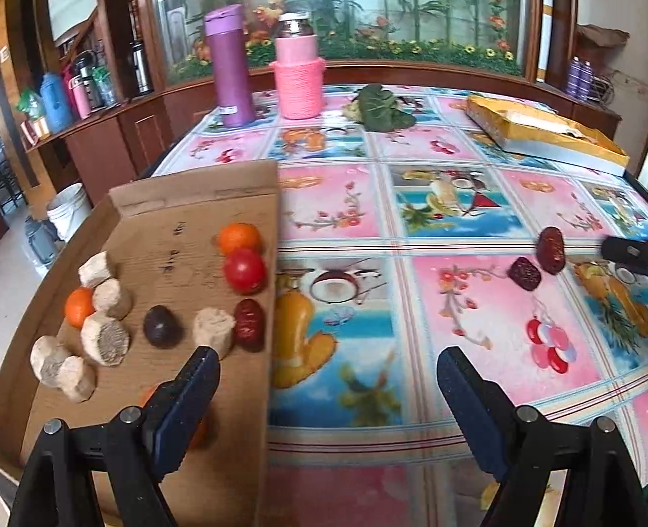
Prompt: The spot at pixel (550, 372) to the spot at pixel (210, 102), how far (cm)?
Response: roughly 149.1 cm

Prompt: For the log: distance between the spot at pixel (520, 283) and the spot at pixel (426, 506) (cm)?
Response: roughly 16.6 cm

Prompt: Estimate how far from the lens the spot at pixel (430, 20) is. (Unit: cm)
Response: roughly 101.3 cm

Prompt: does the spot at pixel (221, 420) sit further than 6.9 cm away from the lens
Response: yep

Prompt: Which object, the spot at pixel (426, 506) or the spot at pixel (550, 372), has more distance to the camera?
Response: the spot at pixel (550, 372)

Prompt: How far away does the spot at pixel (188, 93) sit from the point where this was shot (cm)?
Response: roughly 116.8 cm

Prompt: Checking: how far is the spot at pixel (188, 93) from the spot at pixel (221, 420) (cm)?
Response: roughly 146.1 cm

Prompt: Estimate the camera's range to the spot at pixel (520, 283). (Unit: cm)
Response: roughly 19.5 cm

